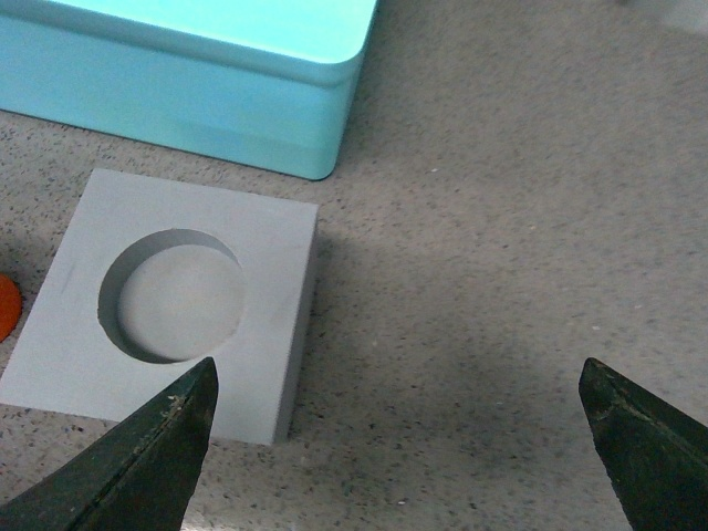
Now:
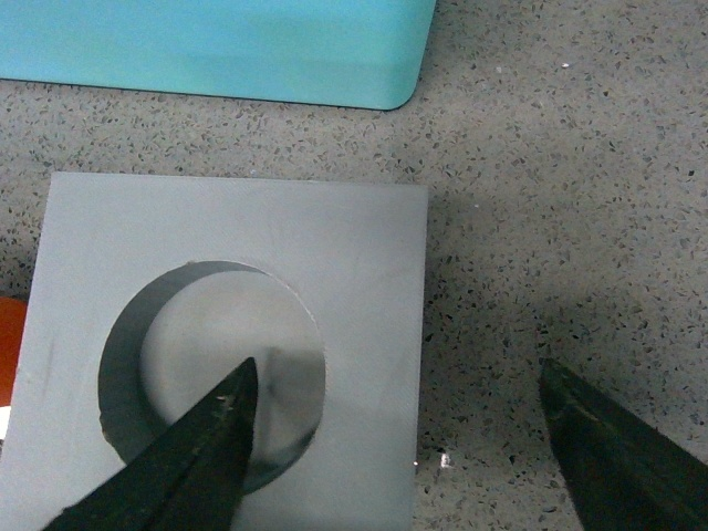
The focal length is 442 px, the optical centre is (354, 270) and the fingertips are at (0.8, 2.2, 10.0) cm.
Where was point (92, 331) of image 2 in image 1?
[101, 261]
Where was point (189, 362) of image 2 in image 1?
[154, 297]
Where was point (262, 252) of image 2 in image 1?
[219, 228]
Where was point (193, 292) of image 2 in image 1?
[166, 255]
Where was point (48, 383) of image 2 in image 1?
[65, 287]
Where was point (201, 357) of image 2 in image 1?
[163, 296]
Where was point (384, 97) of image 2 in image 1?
[311, 171]
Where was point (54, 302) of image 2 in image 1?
[80, 240]
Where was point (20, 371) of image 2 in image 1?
[47, 278]
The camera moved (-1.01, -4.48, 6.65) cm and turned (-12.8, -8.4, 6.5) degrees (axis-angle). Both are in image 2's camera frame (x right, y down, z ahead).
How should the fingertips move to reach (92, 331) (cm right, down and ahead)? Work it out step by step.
In image 1: (101, 261)
Lens distortion: small
Corrected for the turn = (101, 261) rotated by (12.8, 8.4, -6.5) degrees = (172, 189)
Parallax in y = 189 − 331 = -142 px
Pixels from centre = 189 − 270 = -81 px
Depth = (focal length × move down − pixels from centre × move ahead) ÷ parallax = (442 × (-4.48) − (-81) × 6.65) ÷ (-142) = (-1980.16 − (-538.65)) ÷ (-142) = -1441.51 ÷ (-142) = 10.2 cm
Right of the camera = (x − centre x) × depth ÷ focal length = (92 − 354) × 10.2 ÷ 442 = -6.0 cm
Down from the camera = (y − centre y) × depth ÷ focal length = (331 − 270) × 10.2 ÷ 442 = 1.4 cm
Offset = (right, down, depth) − fingertips = (-6.0, 1.4, 10.2) − (0.8, 2.2, 10.0) = (-6.8, -0.8, 0.2) cm
Would closing now pinch that exact spot? no
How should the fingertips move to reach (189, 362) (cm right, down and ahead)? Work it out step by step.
In image 1: (154, 297)
Lens distortion: small
Corrected for the turn = (154, 297) rotated by (12.8, 8.4, -6.5) degrees = (225, 217)
Parallax in y = 217 − 362 = -145 px
Pixels from centre = 217 − 270 = -53 px
Depth = (focal length × move down − pixels from centre × move ahead) ÷ parallax = (442 × (-4.48) − (-53) × 6.65) ÷ (-145) = (-1980.16 − (-352.45)) ÷ (-145) = -1627.71 ÷ (-145) = 11.2 cm
Right of the camera = (x − centre x) × depth ÷ focal length = (189 − 354) × 11.2 ÷ 442 = -4.2 cm
Down from the camera = (y − centre y) × depth ÷ focal length = (362 − 270) × 11.2 ÷ 442 = 2.3 cm
Offset = (right, down, depth) − fingertips = (-4.2, 2.3, 11.2) − (0.8, 2.2, 10.0) = (-5.0, 0.1, 1.2) cm
Would closing now pinch that exact spot? maybe
